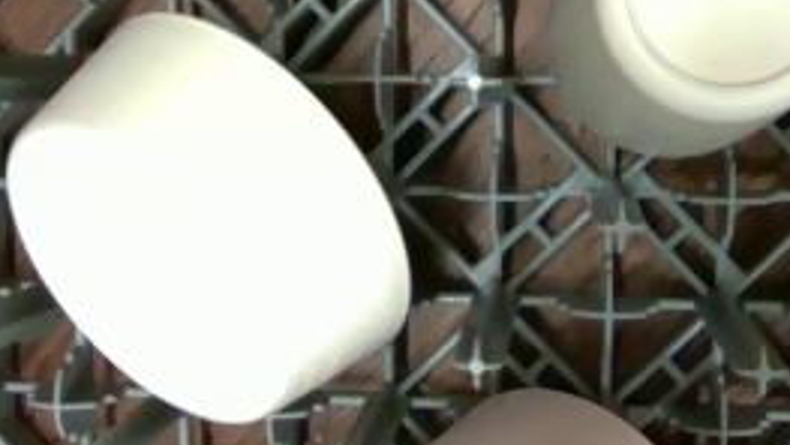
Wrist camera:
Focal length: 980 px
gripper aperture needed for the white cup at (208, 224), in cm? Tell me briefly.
Somewhere near 10.1 cm.
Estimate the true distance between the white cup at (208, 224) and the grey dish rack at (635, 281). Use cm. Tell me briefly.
About 16.2 cm.
